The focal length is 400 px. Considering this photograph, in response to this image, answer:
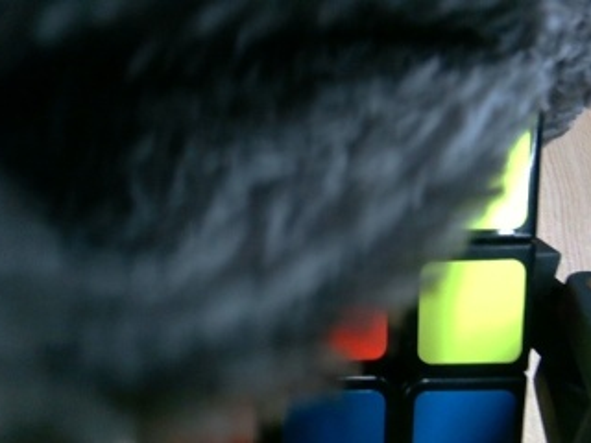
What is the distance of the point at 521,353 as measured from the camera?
72mm

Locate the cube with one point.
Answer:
(471, 309)

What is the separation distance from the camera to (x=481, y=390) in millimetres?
72

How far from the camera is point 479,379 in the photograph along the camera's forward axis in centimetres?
7.2

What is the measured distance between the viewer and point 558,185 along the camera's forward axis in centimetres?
18.5

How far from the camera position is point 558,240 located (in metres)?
0.17

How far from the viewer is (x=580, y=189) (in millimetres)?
183
